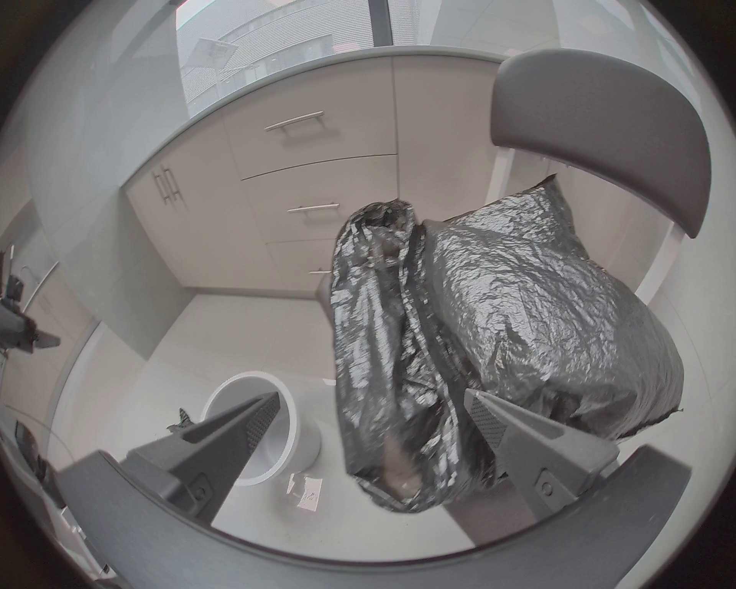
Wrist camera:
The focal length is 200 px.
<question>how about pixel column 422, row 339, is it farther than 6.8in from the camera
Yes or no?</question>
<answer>no</answer>
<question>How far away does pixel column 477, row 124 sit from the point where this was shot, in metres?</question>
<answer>0.311m</answer>
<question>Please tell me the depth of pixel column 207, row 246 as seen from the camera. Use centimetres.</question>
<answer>67.3cm</answer>
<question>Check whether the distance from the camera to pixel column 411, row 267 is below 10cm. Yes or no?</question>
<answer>no</answer>
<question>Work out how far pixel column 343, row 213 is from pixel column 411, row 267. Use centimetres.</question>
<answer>37.7cm</answer>
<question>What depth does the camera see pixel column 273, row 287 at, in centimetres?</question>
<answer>78.5cm</answer>
